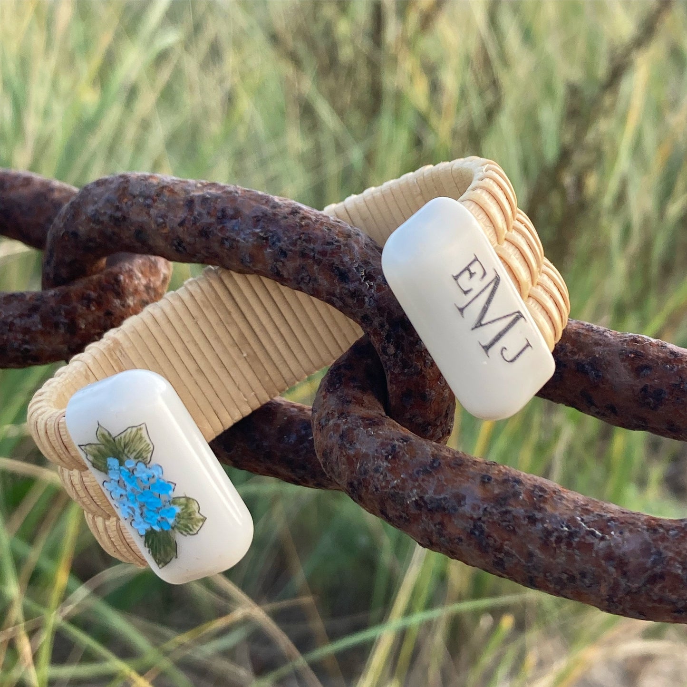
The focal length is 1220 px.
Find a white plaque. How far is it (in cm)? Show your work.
Pixel: (466, 309)
Opposite edges: (415, 214), (520, 408)
Size in the image = √((520 - 415)² + (408 - 214)²) = 221 px
Physical size ≈ 2.5 cm
Depth = focal length × physical size / size in the image = 1220 × 2.5 / 221 = 13.8 cm
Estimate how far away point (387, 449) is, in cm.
13.8
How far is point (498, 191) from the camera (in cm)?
14.6
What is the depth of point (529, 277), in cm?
14.5
